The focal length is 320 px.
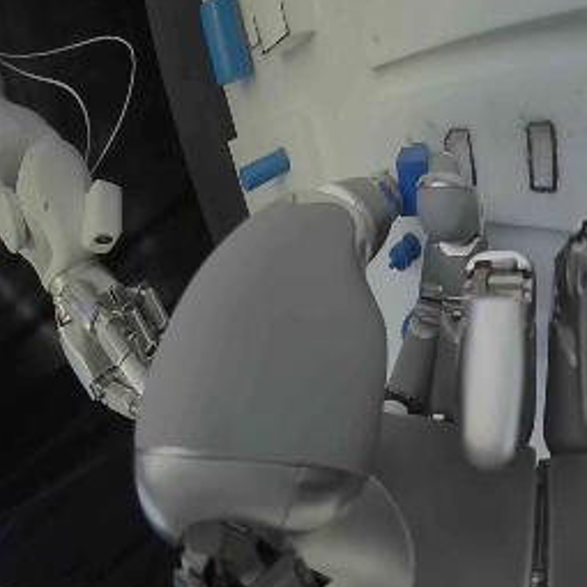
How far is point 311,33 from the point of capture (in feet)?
0.549

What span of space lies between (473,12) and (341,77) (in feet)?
0.298

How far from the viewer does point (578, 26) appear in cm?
6.0

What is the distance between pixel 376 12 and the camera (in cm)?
12.1

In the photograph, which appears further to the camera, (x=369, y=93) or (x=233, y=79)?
(x=233, y=79)

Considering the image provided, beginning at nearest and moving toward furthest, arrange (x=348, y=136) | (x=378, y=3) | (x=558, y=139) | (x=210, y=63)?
(x=558, y=139), (x=378, y=3), (x=348, y=136), (x=210, y=63)

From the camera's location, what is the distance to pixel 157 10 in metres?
0.414

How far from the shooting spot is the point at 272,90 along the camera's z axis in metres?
0.230

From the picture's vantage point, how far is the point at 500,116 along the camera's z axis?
96 millimetres

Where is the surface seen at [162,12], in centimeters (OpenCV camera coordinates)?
(-22.8, -33.3, 39.8)

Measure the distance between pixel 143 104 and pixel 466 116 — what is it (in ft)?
2.770

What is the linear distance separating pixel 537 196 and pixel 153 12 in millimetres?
600

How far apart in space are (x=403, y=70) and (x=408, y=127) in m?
0.024

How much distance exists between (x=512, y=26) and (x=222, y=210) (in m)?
0.434

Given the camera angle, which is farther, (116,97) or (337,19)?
(116,97)

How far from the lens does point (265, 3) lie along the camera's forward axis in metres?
0.169

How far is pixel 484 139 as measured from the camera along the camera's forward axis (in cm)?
10.6

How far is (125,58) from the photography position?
687 millimetres

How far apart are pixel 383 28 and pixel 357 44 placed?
25 millimetres

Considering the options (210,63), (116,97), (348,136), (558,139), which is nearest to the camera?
(558,139)

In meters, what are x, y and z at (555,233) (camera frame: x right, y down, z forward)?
(0.110, -0.017, 0.100)

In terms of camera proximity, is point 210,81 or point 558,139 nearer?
point 558,139

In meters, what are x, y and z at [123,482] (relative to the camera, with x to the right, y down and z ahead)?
(-0.502, 0.436, 0.811)
